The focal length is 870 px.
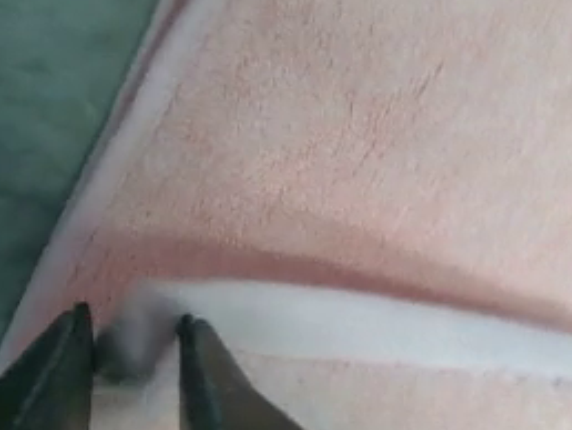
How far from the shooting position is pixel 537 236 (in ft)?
0.82

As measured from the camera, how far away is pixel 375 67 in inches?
7.77

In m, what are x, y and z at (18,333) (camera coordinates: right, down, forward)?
(-0.058, 0.026, 0.181)

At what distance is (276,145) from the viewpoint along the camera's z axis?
193 mm

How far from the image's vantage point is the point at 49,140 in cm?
16.7

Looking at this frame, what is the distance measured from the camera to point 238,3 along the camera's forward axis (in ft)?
0.57

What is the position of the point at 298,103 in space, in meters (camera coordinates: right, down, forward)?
(0.002, -0.024, 0.191)

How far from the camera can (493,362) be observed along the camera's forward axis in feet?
0.86

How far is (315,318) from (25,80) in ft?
0.32

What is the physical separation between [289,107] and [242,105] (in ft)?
0.04

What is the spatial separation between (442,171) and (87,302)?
0.09m

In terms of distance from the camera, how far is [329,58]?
0.19m

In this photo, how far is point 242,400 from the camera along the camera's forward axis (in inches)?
4.08

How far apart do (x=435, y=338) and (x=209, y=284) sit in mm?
77

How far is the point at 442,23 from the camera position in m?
0.20

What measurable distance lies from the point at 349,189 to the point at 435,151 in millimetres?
24

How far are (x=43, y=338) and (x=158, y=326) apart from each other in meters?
0.07

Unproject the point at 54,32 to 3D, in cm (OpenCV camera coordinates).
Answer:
(-4.3, -3.4, 15.8)
